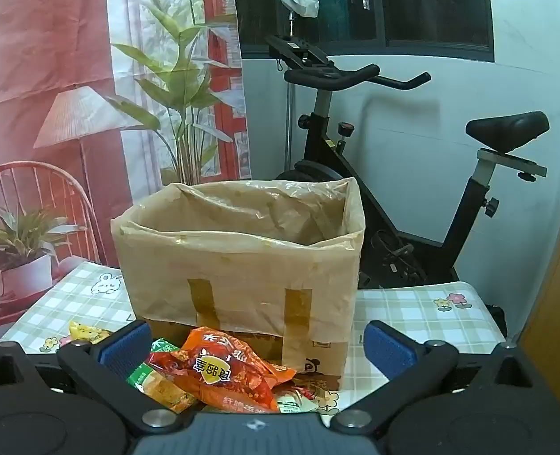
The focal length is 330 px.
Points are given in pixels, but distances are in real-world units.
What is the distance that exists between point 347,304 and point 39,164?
730 mm

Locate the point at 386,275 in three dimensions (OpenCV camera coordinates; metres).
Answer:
(0.297, 0.130, 0.884)

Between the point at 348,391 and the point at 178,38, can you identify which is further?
the point at 178,38

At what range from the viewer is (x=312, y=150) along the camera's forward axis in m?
1.245

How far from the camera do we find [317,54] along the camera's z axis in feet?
3.806

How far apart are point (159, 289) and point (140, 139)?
553mm

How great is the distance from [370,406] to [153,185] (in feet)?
2.937

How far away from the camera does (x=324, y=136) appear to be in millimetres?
1208

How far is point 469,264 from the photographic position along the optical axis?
1247 millimetres

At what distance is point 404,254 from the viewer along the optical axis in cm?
87.5

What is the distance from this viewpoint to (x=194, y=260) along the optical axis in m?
0.361

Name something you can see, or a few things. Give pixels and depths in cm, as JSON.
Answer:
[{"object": "puffy orange-red plastic snack bag", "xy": [223, 371], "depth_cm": 28.0}]

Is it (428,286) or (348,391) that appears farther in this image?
(428,286)

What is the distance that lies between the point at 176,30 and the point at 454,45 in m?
1.069

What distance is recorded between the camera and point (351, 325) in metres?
0.364

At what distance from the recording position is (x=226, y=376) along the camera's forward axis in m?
0.278

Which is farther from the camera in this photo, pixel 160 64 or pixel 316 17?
pixel 316 17

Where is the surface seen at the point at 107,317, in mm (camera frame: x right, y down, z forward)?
(-331, 172, 560)
